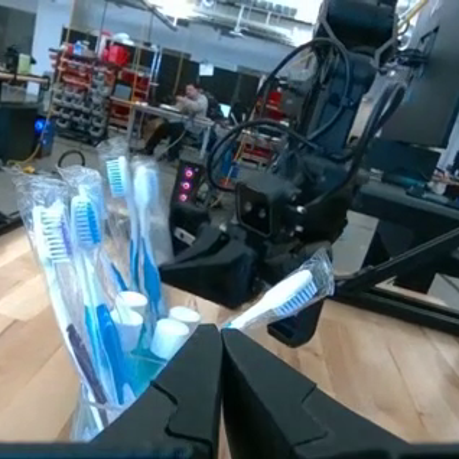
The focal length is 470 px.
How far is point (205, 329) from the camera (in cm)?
10.6
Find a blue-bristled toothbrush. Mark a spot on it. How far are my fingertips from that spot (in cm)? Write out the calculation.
Where the fingertips would meet: pixel (220, 346), depth ≈ 11.0 cm
Blue-bristled toothbrush: pixel (146, 186), depth ≈ 35.7 cm
Forward = object depth - fingertip depth = 35.7 - 11.0 = 24.7 cm
Right of the fingertips ≈ -3.4 cm
Down from the fingertips ≈ -7.8 cm
Straight-line distance = sqrt(forward^2 + right^2 + down^2) = sqrt(24.7^2 + (-3.4)^2 + (-7.8)^2) = 26.1 cm
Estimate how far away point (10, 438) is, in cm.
32.5
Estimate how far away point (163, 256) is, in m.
0.389
